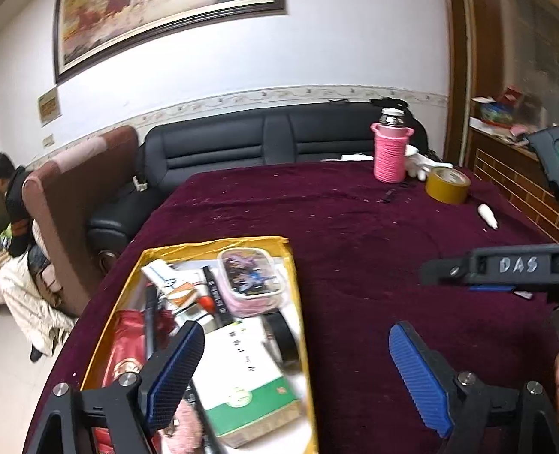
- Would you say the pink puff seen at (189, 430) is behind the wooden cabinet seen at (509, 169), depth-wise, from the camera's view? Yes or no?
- no
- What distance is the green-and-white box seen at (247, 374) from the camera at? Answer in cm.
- 18.6 centimeters.
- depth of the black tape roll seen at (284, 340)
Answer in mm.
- The camera is 207 millimeters from the black tape roll seen at (284, 340).
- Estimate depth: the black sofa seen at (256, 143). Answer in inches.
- Looks like 59.8 inches.
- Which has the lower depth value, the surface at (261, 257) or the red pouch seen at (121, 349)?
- The red pouch seen at (121, 349) is closer.
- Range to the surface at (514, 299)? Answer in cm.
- Around 25.4 centimeters.
